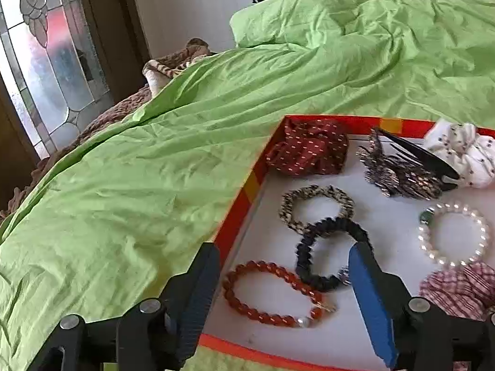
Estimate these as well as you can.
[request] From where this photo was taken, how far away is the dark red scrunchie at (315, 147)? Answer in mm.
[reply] Maybe 269 mm.
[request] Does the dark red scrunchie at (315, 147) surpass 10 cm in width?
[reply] No
